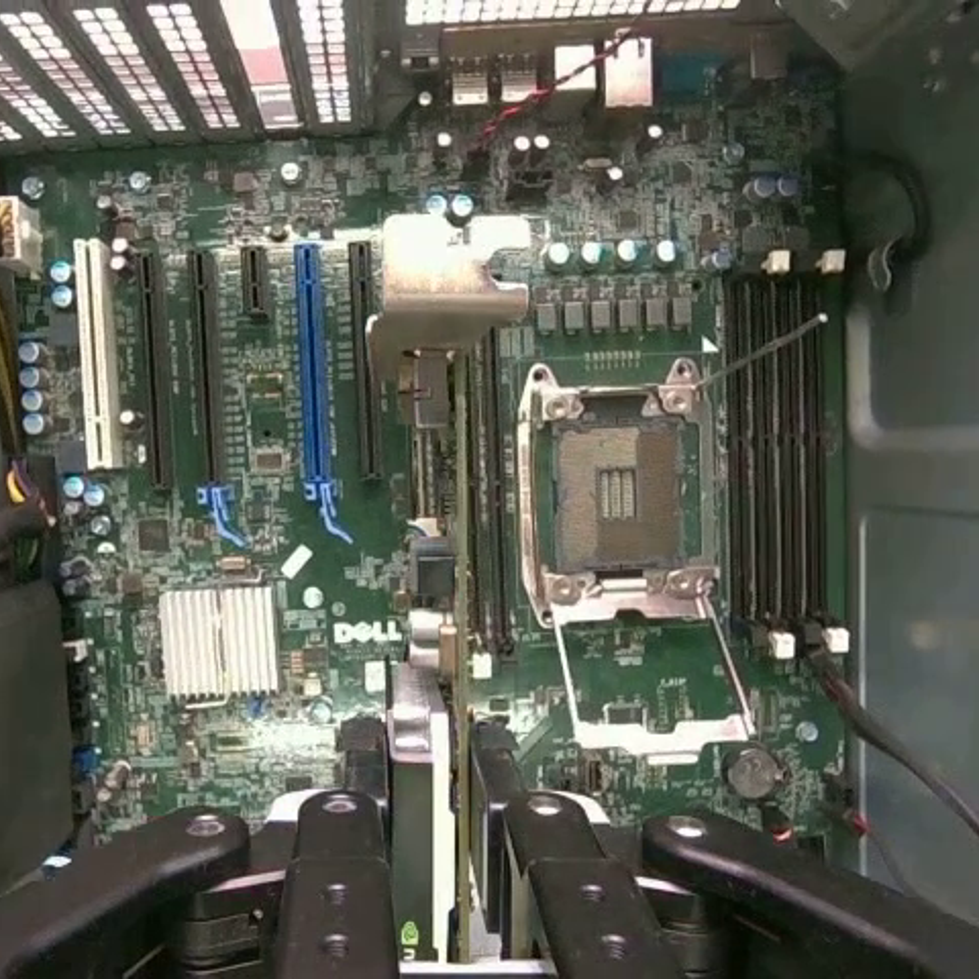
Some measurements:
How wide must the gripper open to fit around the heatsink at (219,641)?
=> 4.5cm.
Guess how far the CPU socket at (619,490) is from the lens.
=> 31.6cm.
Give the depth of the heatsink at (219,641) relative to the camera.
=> 31.5cm.
